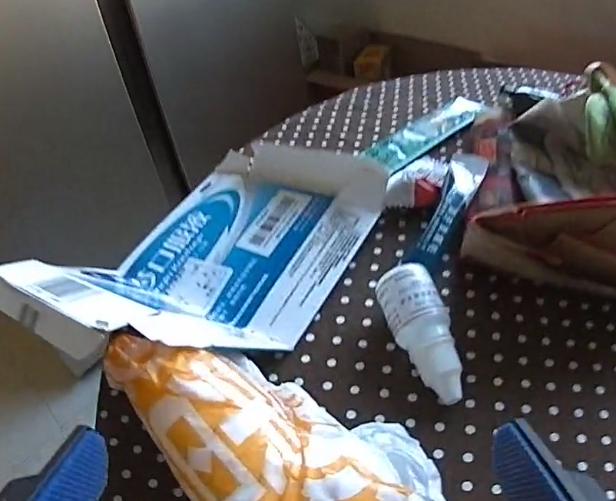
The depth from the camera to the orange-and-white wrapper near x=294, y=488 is 0.121 meters.
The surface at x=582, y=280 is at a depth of 0.181 meters.
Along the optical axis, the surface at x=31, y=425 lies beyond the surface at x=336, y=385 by 0.771 meters.
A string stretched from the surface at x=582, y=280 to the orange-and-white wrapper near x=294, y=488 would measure 0.148 meters.
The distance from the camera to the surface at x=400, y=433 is 0.151 meters.
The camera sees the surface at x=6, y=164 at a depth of 0.722 meters.
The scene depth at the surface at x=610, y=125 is 0.214 meters.
